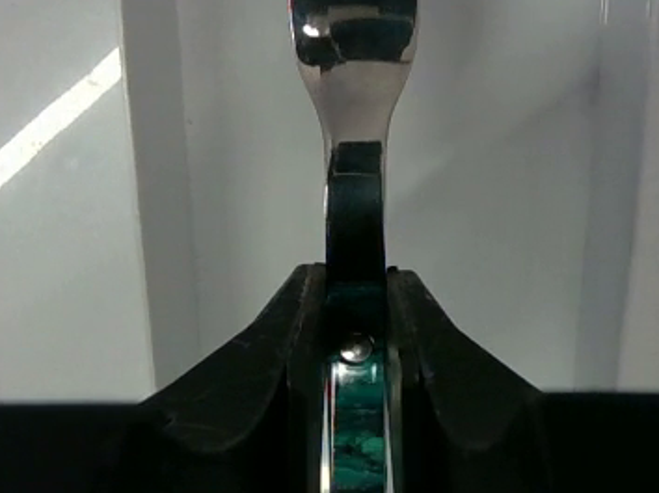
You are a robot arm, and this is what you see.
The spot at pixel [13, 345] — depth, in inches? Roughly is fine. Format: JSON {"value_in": 8}
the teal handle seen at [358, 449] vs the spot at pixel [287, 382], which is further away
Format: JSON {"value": "teal handle seen at [358, 449]"}
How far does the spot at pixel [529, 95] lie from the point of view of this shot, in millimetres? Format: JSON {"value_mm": 164}
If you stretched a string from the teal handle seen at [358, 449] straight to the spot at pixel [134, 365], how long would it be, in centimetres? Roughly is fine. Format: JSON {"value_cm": 10}
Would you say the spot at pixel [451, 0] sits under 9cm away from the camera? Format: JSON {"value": false}
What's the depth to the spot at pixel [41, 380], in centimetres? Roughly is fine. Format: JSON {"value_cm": 21}
